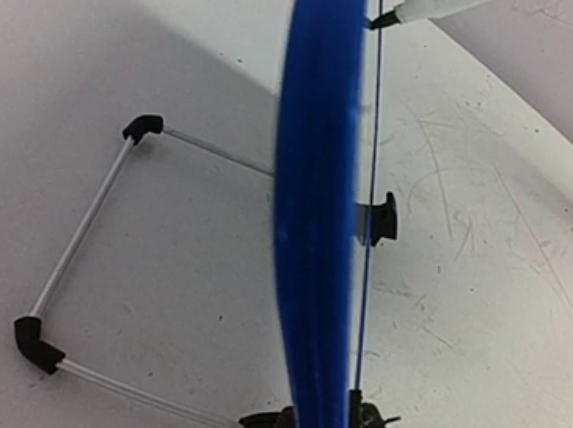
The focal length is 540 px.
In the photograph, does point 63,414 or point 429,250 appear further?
point 429,250

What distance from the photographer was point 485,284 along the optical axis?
37.4 cm

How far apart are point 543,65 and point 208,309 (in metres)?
0.610

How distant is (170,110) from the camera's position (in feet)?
1.100

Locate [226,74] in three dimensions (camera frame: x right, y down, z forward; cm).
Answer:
(-4.6, -10.4, 38.9)

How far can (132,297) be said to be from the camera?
0.245 meters

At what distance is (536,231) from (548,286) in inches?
2.59

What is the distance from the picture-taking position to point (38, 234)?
23.9cm

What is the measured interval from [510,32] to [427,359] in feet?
1.757

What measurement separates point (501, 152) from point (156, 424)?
452 mm

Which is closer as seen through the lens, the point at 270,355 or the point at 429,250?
the point at 270,355

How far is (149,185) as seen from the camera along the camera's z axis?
29.1 cm

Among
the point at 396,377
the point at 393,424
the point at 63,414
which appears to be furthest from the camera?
the point at 396,377

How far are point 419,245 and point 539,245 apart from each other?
158mm

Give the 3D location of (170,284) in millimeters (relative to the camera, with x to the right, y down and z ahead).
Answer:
(-57, 35, 259)

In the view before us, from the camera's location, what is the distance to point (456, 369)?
0.307m

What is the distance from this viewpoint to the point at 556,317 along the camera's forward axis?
1.275ft

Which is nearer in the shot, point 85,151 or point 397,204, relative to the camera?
point 85,151

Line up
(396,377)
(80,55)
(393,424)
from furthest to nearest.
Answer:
(80,55)
(396,377)
(393,424)

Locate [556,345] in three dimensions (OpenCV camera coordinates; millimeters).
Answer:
(203, 106, 366)

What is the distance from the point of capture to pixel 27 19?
0.321m

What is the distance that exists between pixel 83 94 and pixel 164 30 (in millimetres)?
109

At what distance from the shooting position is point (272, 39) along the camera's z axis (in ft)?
1.491
